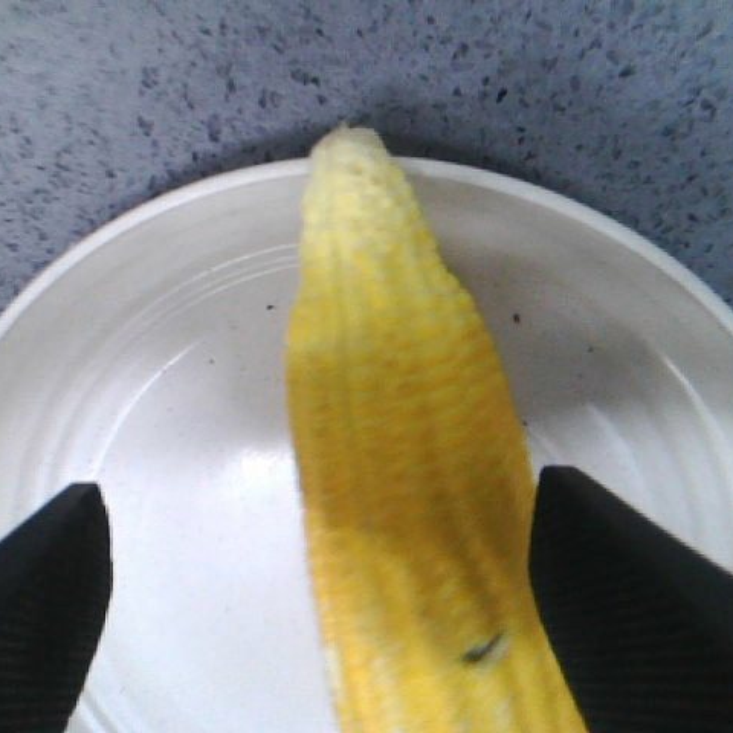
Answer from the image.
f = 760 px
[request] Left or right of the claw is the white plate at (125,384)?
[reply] Left
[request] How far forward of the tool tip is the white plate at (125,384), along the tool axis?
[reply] 58 millimeters
